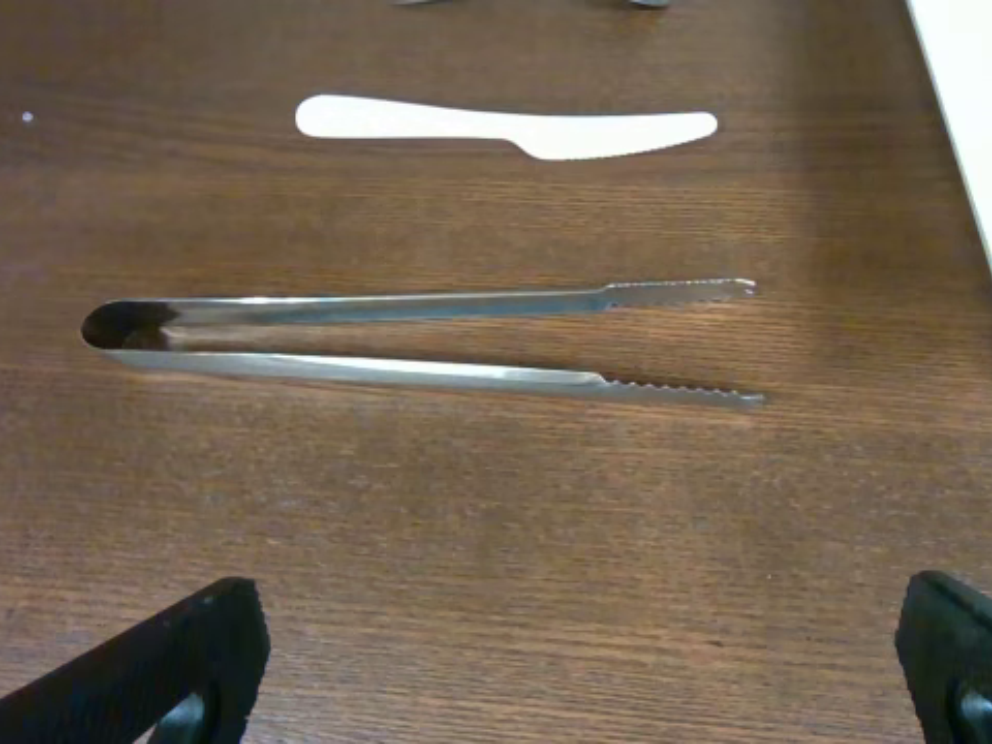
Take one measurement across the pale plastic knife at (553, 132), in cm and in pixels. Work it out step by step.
True span ~ 17.1 cm
Edges: (296, 121), (696, 139)
Span in pixels = sqrt((696 - 296)**2 + (139 - 121)**2) = 400 px
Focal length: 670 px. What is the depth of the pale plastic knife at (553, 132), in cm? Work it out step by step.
Depth = focal length * true span / span in pixels = 670 * 17.1 / 400 = 28.6 cm
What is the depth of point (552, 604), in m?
0.188
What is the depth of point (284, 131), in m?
0.286
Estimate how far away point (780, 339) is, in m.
0.217
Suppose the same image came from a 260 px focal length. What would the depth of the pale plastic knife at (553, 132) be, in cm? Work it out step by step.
Depth = focal length * true span / span in pixels = 260 * 17.1 / 400 = 11.1 cm
